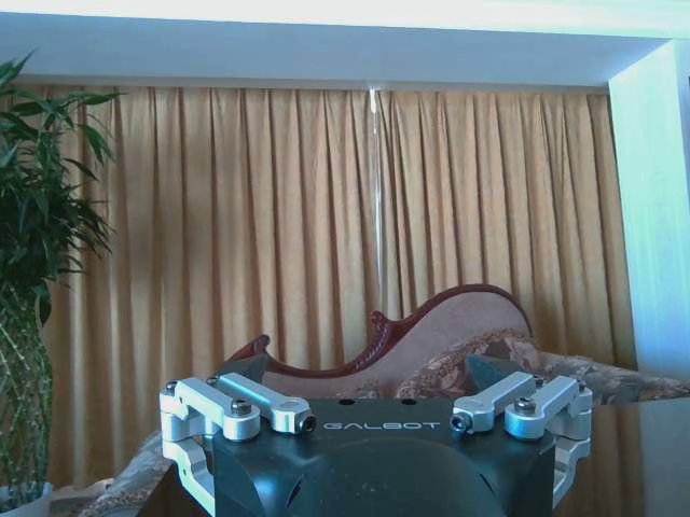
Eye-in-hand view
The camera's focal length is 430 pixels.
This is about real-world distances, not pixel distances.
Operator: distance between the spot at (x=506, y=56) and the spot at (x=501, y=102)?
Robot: About 0.685 meters.
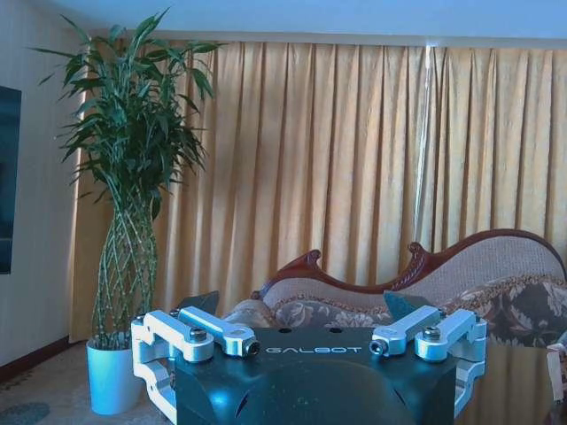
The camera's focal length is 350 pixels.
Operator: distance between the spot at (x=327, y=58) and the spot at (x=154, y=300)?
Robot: About 2.169 meters.
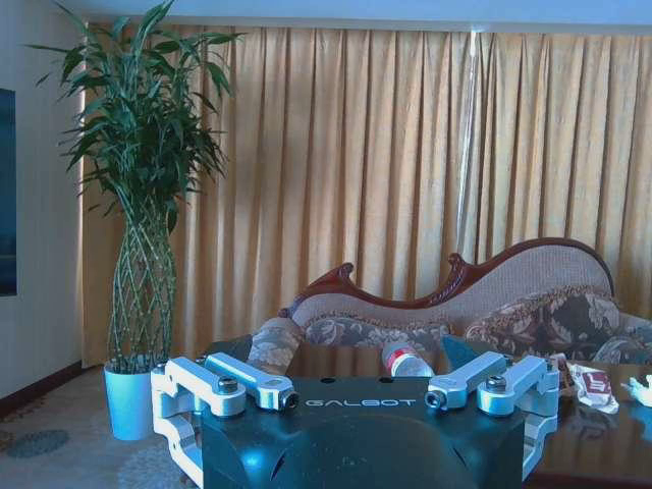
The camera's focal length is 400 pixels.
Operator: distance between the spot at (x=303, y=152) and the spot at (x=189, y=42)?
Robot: About 0.925 meters.
